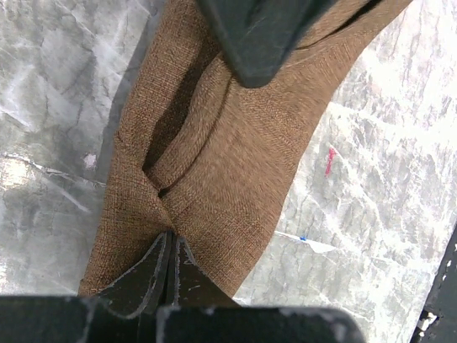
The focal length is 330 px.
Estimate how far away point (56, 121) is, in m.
0.136
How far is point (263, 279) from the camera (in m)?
0.186
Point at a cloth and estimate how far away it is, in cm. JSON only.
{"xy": [209, 151], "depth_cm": 14.3}
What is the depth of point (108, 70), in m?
0.139
